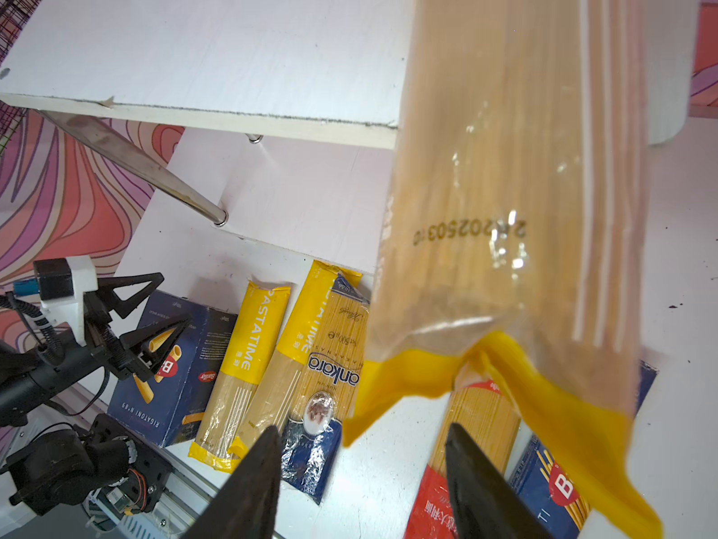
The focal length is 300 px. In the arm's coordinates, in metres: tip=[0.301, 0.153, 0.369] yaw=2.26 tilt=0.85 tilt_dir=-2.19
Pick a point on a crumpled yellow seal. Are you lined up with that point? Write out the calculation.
Crumpled yellow seal: pixel (573, 420)
Going straight down, the gripper lands at: (428, 395)
Error right in the picture ≈ 0.054 m
Error up in the picture ≈ 0.009 m (as if seen from straight overhead; perspective puts the point's pixel below the landing spot)
Picture right, in the arm's axes = (cos(yaw), sin(yaw)) = (cos(2.26), sin(2.26)) = (-0.636, 0.772)
Picture up, in the arm's axes = (-sin(yaw), cos(yaw)) = (-0.772, -0.636)
Move = error right × picture right + error up × picture up = 0.054 × (-0.636, 0.772) + 0.009 × (-0.772, -0.636) = (-0.041, 0.036) m
Target = tip + move = (0.301, 0.153) + (-0.041, 0.036) = (0.260, 0.189) m
Length of the move = √((-0.041)² + 0.036²) = 0.055 m
Lined up (within 0.02 m)? 0.055 ≥ 0.02, so no
